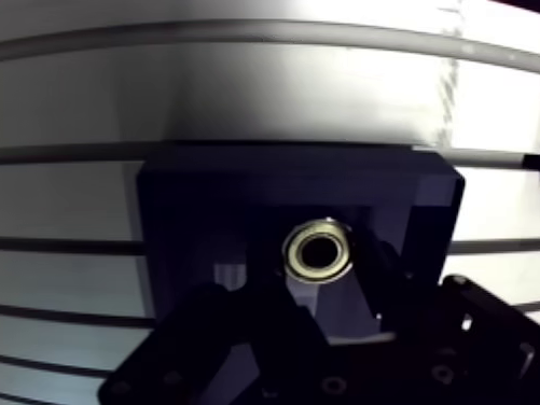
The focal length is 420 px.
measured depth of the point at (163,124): 6.5 in.
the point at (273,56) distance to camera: 6.1 in.
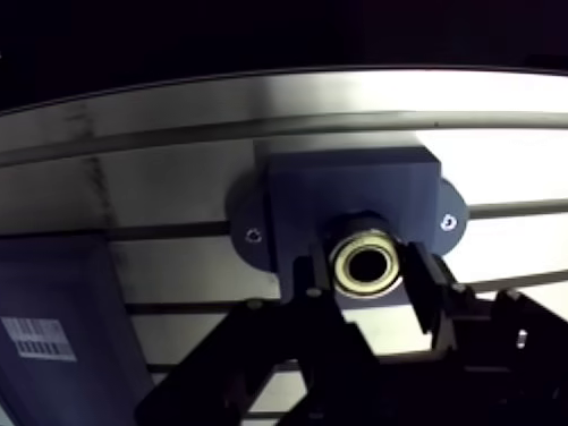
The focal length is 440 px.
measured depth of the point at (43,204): 8.4 in.
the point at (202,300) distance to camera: 9.4 in.
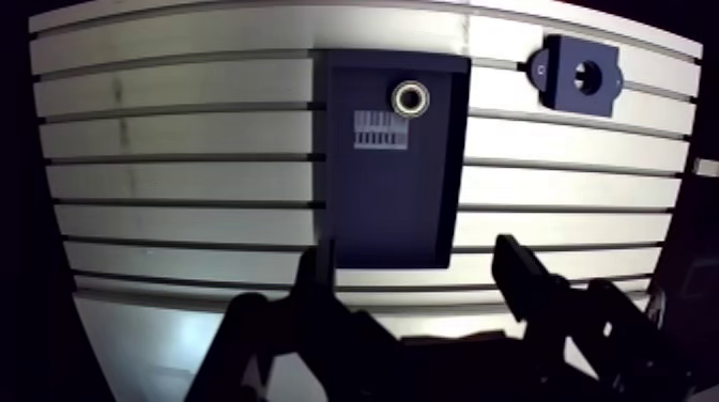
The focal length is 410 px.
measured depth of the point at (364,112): 14.6 in.
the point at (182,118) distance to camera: 14.9 in.
